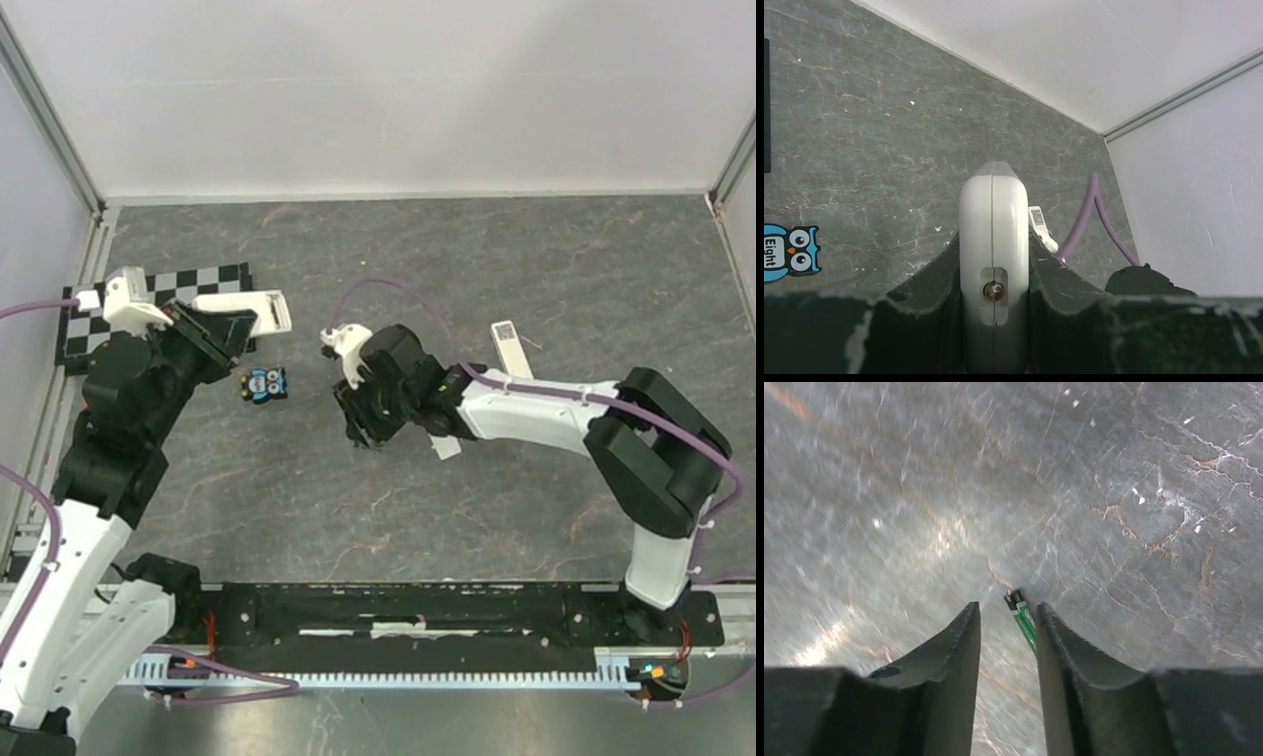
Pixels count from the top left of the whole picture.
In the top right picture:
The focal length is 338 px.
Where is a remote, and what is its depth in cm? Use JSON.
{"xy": [994, 234], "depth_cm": 8.0}
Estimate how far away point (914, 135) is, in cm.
50.0
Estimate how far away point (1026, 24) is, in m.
0.636
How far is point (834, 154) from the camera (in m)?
0.404
